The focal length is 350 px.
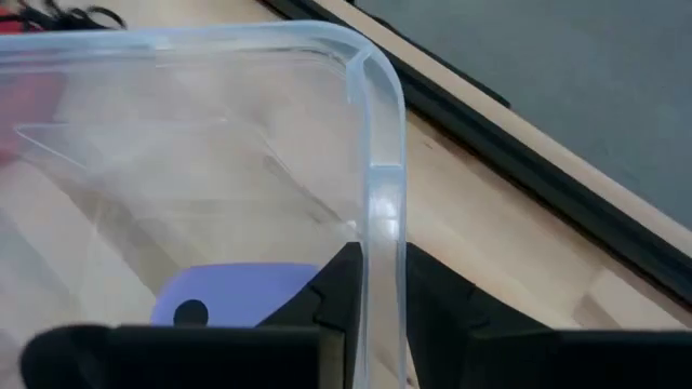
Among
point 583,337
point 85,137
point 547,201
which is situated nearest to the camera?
point 583,337

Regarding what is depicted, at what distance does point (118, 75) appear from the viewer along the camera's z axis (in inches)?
11.81

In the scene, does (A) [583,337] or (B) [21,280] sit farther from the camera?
(B) [21,280]

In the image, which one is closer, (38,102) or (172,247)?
(172,247)

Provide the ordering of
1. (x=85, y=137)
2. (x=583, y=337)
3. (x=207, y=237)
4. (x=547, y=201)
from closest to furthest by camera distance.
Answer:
1. (x=583, y=337)
2. (x=547, y=201)
3. (x=207, y=237)
4. (x=85, y=137)

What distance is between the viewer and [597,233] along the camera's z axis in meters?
0.225

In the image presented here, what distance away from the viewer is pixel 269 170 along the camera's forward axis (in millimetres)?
269

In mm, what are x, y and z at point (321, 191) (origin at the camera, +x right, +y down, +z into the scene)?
(-19, -3, 261)

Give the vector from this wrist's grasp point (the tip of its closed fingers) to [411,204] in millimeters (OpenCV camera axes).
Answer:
(35, -12, 140)

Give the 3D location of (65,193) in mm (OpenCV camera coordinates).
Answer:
(-225, -1, 280)

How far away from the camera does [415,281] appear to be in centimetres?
8.4

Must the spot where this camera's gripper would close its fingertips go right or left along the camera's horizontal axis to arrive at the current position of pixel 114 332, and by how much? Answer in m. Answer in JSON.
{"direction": "left", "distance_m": 0.034}

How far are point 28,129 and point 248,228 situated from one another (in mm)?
213

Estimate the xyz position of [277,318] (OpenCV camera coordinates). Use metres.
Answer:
(-0.012, 0.022, 0.062)

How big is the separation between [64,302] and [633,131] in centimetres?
42.8

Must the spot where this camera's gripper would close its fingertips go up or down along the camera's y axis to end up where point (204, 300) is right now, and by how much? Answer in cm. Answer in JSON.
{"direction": "down", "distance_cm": 3.1}

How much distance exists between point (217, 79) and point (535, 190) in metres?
0.257

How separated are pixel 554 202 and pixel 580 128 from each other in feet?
0.205

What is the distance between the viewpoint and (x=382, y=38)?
272 millimetres

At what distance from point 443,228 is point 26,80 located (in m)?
0.351

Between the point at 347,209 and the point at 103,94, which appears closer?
the point at 347,209

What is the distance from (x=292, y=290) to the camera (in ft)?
0.562

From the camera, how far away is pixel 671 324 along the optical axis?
214mm

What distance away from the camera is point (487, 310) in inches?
2.54

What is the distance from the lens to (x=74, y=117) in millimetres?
296

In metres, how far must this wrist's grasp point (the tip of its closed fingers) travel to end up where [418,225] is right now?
0.142

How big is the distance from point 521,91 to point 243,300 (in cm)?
23.9
